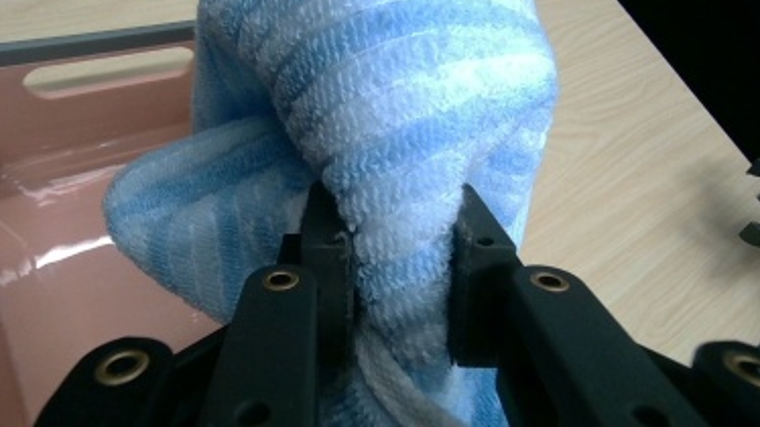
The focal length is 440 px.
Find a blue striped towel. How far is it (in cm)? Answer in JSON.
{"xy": [376, 92], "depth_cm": 8.0}
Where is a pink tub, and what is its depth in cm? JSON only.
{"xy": [11, 234], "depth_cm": 24.4}
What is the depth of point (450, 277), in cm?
8.2
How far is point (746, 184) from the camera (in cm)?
51.3
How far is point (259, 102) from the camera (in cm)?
11.6
